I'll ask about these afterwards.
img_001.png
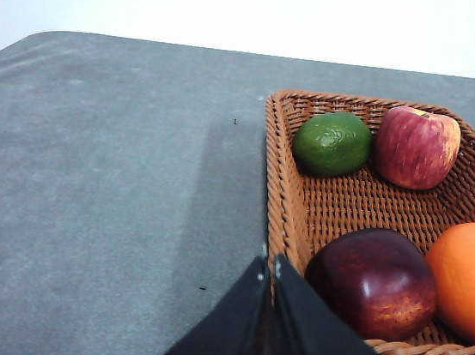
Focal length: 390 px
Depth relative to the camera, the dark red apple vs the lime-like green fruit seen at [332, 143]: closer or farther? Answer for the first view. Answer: closer
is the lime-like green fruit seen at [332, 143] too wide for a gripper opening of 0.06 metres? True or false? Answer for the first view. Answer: true
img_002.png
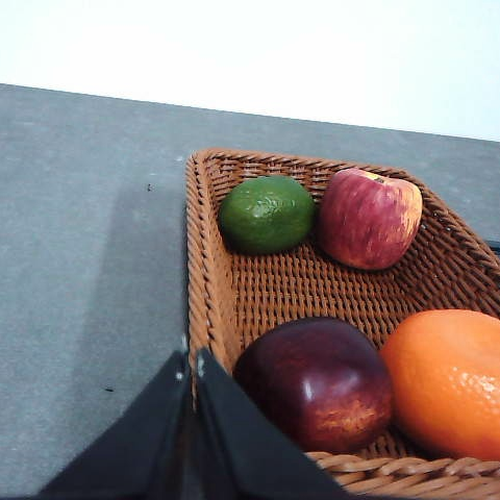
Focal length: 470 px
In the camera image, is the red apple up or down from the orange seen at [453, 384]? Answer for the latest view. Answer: up
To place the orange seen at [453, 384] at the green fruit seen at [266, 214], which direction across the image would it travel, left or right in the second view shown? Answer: left
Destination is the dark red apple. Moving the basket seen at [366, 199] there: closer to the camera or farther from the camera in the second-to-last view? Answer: closer
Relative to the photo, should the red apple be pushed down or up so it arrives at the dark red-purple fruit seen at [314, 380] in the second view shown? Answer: down
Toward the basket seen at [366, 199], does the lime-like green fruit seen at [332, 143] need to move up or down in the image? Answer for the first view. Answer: down
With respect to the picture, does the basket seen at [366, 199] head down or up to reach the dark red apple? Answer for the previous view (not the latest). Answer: down
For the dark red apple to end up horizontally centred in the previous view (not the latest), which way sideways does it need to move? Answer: left
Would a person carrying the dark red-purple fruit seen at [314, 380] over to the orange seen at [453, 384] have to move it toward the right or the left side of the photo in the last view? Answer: right
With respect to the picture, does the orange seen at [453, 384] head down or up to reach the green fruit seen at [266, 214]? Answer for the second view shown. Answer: up
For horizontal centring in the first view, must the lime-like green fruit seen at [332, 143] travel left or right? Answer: left
